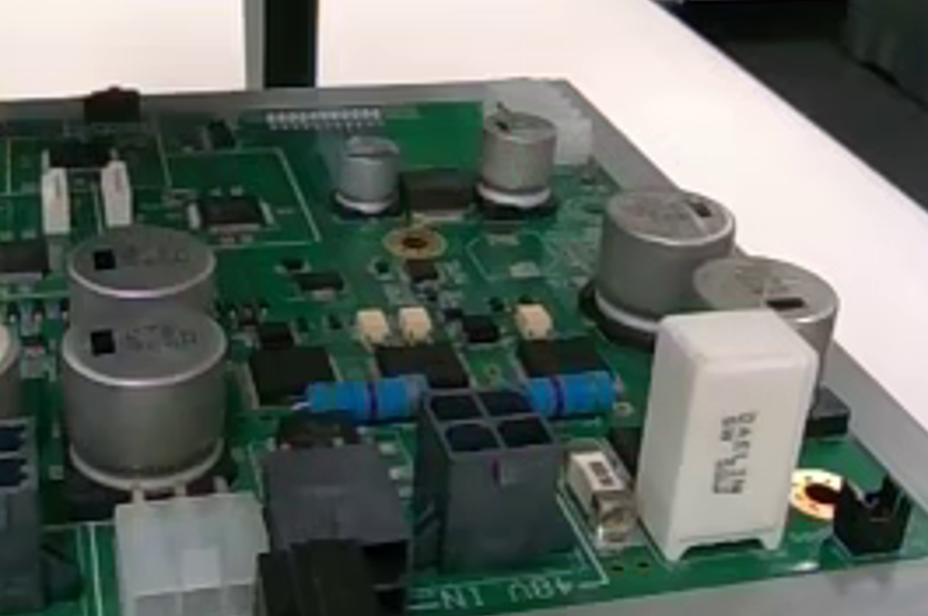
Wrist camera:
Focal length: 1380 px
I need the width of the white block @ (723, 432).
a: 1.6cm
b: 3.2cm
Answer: a: 1.6cm
